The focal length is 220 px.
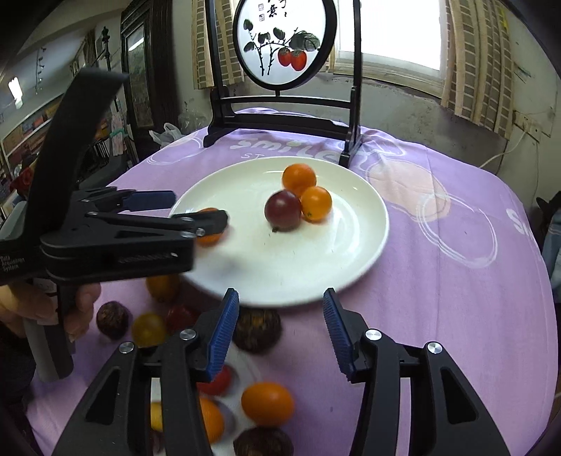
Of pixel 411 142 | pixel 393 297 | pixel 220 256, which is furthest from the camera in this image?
pixel 411 142

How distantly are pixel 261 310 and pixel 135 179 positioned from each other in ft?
1.355

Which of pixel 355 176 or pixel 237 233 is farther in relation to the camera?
pixel 355 176

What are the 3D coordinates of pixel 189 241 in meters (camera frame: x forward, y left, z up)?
(0.099, 0.045, -0.001)

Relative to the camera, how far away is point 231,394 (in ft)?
0.441

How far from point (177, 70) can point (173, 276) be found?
1653mm

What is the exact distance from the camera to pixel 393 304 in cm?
17.9

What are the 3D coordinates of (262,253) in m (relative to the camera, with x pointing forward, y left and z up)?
(0.224, 0.020, -0.015)

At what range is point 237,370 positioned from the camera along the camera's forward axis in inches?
5.87

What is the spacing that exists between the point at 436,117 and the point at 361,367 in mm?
1054

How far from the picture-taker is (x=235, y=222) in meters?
0.263

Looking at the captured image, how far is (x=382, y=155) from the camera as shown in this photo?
0.371 metres

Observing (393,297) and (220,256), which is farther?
(220,256)

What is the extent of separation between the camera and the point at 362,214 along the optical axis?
247mm

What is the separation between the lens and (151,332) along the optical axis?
0.143 m

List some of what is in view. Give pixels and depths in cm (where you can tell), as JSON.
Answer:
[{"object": "blurred orange fruit", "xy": [209, 238]}, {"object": "plate", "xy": [351, 252], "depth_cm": 21.2}]

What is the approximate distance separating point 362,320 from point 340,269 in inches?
4.38

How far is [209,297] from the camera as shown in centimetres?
19.7
